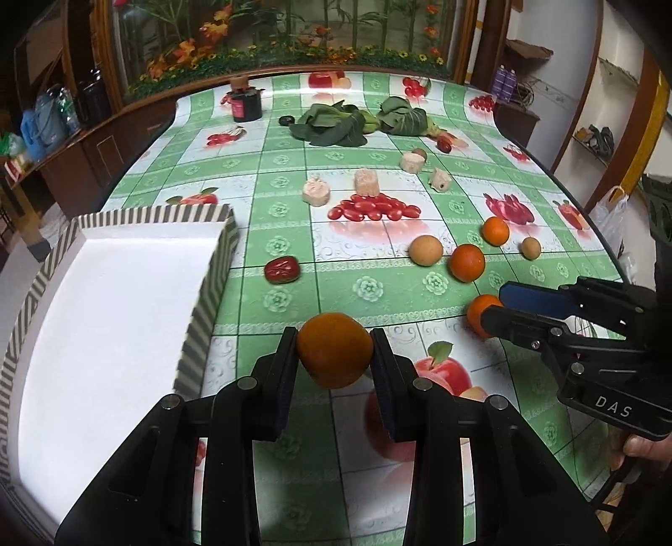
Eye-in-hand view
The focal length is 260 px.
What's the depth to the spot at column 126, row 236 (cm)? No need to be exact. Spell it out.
twenty-one centimetres
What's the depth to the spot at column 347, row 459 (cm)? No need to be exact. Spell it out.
twelve centimetres
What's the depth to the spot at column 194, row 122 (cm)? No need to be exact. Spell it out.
forty-two centimetres
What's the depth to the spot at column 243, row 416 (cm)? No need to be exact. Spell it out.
six centimetres
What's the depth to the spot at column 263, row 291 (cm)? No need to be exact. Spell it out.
nineteen centimetres
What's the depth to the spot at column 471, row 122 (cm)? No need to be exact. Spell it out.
forty-eight centimetres
